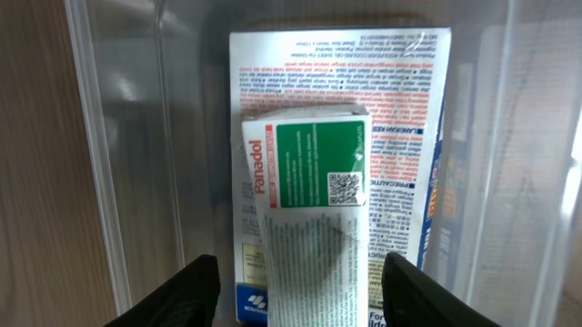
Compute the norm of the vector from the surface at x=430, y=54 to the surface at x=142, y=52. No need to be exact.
Around 17 centimeters, point to point.
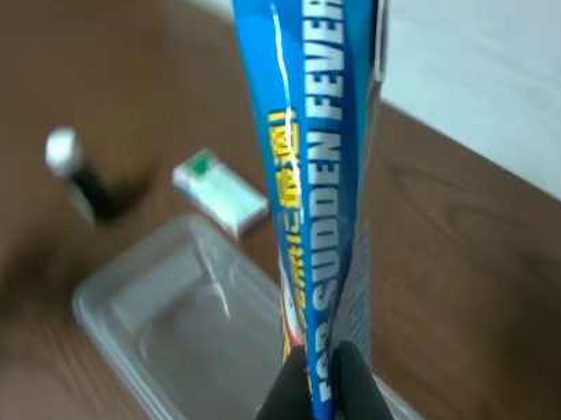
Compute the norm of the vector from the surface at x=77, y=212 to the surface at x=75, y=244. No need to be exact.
Around 5 centimeters, point to point.
